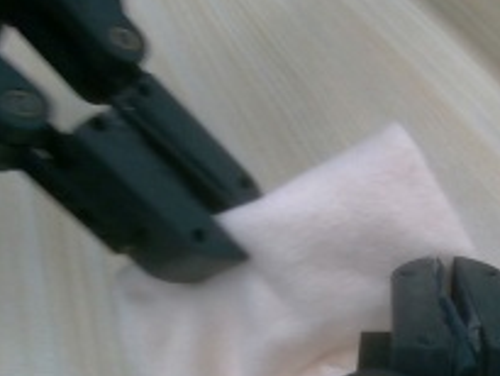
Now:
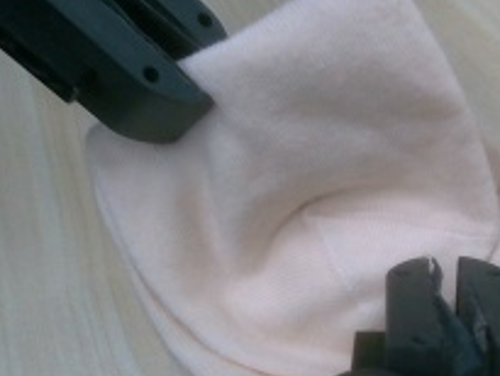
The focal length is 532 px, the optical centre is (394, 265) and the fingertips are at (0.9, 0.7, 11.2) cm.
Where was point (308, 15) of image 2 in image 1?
[328, 179]
